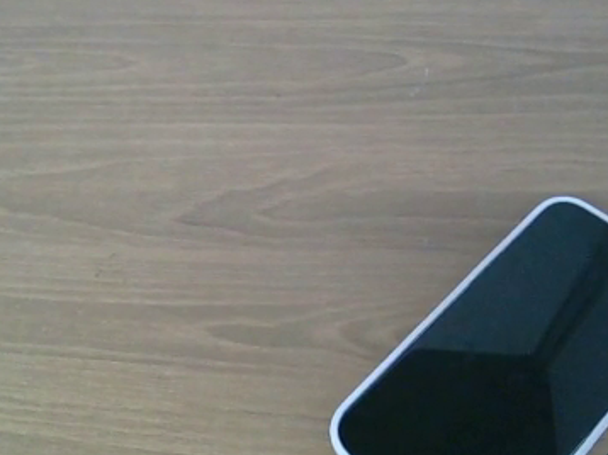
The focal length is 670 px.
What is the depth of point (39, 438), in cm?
28.1
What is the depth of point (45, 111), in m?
0.373
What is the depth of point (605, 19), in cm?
34.5
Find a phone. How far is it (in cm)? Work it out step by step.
Position in the image: (474, 420)
Opposite edges: (445, 300), (594, 442)
Apparent size = √((594 − 445)² + (442 − 300)²) = 206 px
Real size ≈ 7.6 cm
Depth = focal length × real size ÷ apparent size = 670 × 7.6 ÷ 206 = 24.7 cm
